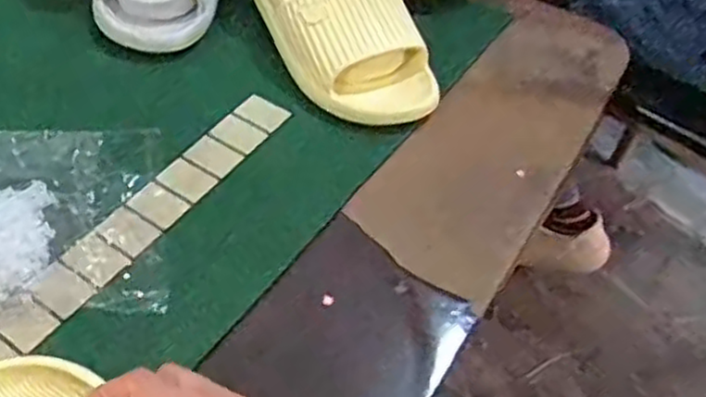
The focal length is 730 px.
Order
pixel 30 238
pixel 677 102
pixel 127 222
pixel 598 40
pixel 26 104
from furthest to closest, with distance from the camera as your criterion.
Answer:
pixel 677 102 > pixel 598 40 > pixel 26 104 > pixel 127 222 > pixel 30 238

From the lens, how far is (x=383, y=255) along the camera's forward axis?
0.497 meters

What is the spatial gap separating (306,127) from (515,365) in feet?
2.029

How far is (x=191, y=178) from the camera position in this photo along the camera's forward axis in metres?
0.522

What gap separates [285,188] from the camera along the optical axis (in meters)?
0.522

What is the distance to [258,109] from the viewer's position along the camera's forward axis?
0.573 meters

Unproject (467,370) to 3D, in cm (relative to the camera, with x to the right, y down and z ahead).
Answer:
(14.8, 23.0, 102.0)

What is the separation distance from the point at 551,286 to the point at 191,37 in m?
0.745

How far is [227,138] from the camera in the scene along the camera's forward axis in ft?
1.808

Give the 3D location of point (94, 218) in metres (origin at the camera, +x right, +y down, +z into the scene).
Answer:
(-0.179, 0.014, 0.486)

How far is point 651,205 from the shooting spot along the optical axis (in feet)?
4.333

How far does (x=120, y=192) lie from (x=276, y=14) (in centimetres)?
21.2

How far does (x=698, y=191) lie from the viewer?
49.73 inches

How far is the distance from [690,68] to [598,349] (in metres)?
0.454

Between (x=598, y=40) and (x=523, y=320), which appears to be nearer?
(x=598, y=40)

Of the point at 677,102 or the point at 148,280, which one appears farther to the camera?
the point at 677,102

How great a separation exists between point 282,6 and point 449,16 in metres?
0.162

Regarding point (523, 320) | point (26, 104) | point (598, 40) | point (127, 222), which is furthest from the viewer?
point (523, 320)

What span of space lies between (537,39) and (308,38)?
20.6 cm

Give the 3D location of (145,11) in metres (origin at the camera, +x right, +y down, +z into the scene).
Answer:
(-0.175, -0.159, 0.595)

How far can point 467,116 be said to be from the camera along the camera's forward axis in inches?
23.17

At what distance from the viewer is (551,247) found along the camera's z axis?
1.150 meters

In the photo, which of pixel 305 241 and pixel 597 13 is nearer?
pixel 305 241
